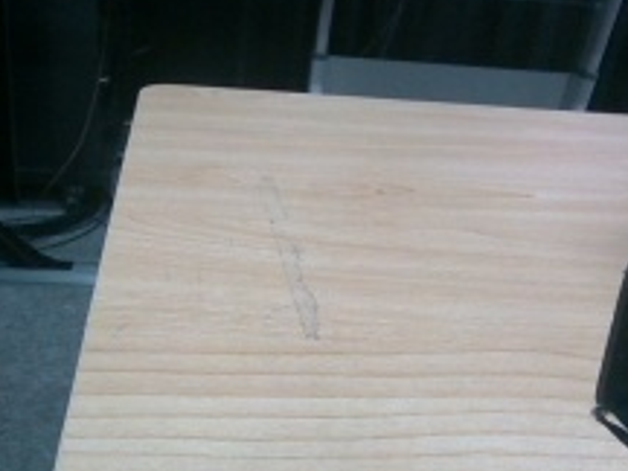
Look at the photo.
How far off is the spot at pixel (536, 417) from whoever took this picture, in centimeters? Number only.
21.4

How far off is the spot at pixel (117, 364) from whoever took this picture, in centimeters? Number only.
20.5

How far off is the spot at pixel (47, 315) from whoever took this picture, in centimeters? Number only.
107.3

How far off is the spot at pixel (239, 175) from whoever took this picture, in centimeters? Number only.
35.7

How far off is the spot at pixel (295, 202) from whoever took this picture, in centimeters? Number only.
33.6

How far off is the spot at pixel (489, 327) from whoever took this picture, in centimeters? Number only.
26.0

